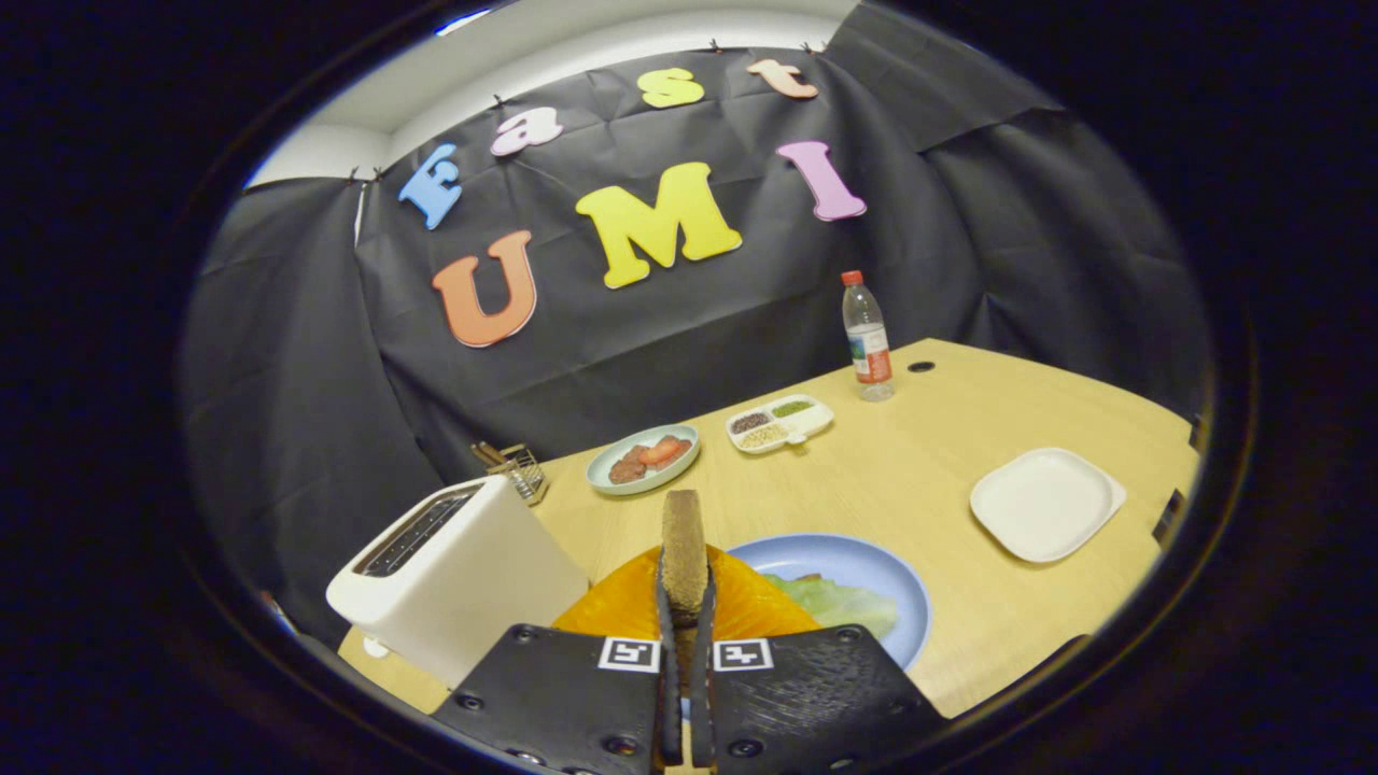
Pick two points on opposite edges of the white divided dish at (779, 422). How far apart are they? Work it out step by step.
Actual span: about 17.1 cm
Edge pixels: (731, 440), (830, 409)
Span in pixels = sqrt((830 - 731)^2 + (440 - 409)^2) = 104 px
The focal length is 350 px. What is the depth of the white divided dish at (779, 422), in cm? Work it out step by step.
Depth = focal length * actual span / span in pixels = 350 * 17.1 / 104 = 57.5 cm
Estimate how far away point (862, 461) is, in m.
0.382
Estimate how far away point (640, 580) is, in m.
0.105
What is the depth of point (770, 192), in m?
0.749
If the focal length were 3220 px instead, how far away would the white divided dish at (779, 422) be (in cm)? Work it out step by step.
Depth = focal length * actual span / span in pixels = 3220 * 17.1 / 104 = 529.4 cm
